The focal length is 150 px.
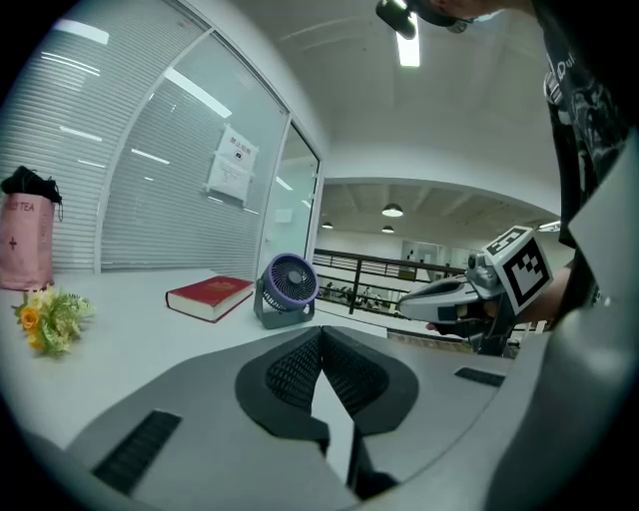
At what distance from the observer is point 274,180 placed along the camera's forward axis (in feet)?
4.218

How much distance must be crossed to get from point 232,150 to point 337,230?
3901 mm

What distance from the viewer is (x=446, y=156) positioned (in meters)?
1.632

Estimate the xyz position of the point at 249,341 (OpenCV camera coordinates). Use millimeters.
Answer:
(-157, 190, 290)

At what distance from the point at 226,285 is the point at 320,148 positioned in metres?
2.341

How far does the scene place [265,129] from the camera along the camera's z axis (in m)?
1.040

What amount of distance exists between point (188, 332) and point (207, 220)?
80.1 centimetres

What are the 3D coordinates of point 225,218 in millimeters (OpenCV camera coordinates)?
(-657, -265, 929)

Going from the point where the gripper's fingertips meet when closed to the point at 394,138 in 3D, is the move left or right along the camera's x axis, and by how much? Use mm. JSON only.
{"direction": "right", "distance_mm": 1184}

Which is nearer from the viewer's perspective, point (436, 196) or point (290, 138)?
point (290, 138)

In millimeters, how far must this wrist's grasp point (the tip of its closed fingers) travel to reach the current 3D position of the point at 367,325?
411

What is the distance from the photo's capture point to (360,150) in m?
2.097

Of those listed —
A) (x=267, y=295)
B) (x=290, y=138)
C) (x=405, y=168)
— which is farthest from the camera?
(x=405, y=168)

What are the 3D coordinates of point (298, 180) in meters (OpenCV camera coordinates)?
(-0.289, -0.996, 1.837)

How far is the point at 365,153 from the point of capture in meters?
2.067

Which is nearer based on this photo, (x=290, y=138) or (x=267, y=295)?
(x=267, y=295)

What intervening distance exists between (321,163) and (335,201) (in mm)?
2401

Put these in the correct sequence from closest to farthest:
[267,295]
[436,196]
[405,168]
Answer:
1. [267,295]
2. [405,168]
3. [436,196]

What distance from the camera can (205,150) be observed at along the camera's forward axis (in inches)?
26.35

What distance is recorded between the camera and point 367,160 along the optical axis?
2056 millimetres

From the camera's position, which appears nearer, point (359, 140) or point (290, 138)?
point (290, 138)

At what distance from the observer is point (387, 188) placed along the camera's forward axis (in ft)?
12.605

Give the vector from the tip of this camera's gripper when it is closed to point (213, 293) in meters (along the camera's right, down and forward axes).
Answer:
(-0.325, 0.059, 0.277)

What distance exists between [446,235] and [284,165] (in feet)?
15.558

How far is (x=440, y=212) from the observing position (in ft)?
12.011

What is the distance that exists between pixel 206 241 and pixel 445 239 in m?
5.345

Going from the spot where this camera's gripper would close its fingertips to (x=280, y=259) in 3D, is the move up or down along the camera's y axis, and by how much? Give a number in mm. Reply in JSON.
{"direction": "up", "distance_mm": 43}
